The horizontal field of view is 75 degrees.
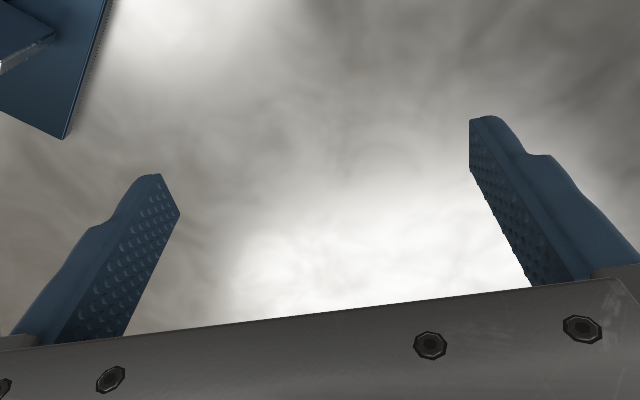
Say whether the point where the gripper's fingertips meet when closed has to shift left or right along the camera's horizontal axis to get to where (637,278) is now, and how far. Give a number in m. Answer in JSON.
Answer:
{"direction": "right", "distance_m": 0.060}

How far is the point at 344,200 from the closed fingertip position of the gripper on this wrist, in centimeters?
18.7

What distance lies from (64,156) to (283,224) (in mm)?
178

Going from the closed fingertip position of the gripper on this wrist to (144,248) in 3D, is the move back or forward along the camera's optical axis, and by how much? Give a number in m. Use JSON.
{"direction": "back", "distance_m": 0.018}

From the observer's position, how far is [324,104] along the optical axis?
0.288 metres

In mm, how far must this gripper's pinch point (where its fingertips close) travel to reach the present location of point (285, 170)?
171

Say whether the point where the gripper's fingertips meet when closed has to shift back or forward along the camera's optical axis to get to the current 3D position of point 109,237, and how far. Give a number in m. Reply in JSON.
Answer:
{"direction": "back", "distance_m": 0.028}

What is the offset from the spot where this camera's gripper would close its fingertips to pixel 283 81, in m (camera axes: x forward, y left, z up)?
(0.125, 0.022, 0.068)

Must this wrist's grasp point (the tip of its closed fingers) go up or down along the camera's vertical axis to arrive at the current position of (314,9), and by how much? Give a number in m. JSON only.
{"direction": "up", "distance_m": 0.103}

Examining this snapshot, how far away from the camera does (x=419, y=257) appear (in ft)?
1.234

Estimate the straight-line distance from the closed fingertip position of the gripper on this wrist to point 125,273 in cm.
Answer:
7.1

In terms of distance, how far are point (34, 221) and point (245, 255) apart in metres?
0.185

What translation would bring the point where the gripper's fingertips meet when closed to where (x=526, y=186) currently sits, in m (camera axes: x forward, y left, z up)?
(-0.048, -0.055, -0.008)

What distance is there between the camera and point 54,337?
0.316 ft

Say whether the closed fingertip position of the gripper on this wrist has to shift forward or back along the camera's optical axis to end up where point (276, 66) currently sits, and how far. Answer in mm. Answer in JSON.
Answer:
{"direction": "forward", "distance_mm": 119}

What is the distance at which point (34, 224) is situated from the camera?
36.9 centimetres

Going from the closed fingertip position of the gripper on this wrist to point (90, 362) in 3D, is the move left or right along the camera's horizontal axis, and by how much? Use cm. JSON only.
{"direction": "left", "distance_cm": 3.6}

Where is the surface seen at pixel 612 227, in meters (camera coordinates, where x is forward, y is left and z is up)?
(0.089, -0.062, -0.006)

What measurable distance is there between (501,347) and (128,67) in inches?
11.33

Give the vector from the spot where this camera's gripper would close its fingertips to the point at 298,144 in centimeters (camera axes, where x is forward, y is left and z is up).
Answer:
(15.5, 1.3, 3.0)
